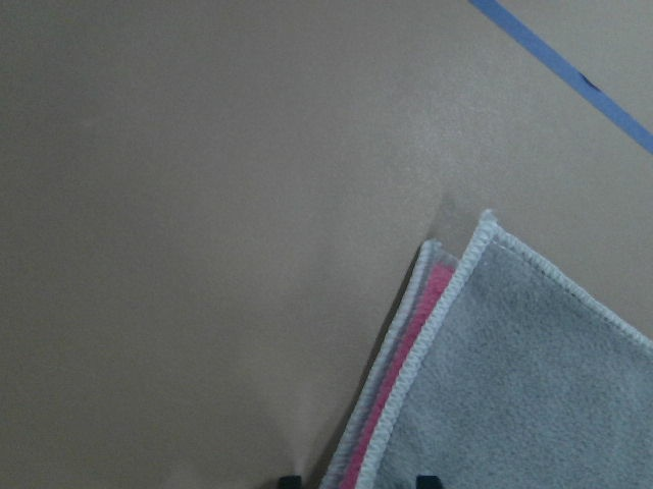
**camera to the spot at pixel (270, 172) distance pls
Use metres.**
0.165 m

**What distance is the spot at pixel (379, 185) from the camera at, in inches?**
7.0 in

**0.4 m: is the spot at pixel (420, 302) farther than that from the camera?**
no

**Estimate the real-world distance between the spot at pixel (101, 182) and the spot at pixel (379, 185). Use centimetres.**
9.5 cm

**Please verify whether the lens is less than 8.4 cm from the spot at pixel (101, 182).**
no

